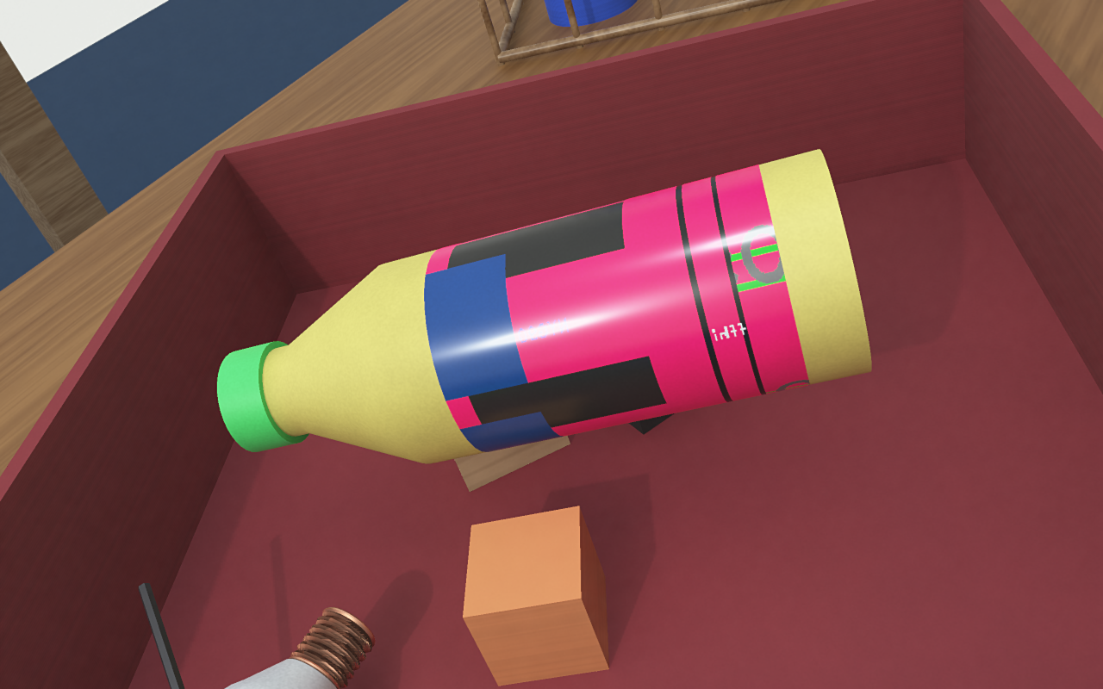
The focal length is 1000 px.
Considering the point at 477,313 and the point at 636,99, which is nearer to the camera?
the point at 477,313

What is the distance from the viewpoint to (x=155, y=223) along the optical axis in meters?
0.561

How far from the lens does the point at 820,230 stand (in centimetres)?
22.3

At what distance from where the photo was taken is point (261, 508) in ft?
1.119

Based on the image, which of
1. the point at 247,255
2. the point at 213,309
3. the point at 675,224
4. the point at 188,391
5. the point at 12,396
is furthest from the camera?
the point at 12,396

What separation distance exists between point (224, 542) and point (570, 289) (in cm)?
16.8

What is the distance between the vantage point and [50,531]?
274 millimetres

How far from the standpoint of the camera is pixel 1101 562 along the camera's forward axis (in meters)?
0.242

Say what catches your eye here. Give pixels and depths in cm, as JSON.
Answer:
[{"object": "bottle", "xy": [572, 324], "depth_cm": 23.7}]

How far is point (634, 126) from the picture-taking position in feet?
1.282

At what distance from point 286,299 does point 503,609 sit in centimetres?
23.9

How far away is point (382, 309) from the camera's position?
252mm

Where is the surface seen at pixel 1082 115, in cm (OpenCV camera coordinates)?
(14.1, -6.1, 26.4)

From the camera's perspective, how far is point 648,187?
40.7 cm

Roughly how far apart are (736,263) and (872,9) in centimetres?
18.1

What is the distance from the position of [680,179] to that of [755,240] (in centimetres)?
18.3

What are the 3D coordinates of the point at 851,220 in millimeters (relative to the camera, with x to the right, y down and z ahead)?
(115, -47, 380)

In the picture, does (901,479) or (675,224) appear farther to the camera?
(901,479)
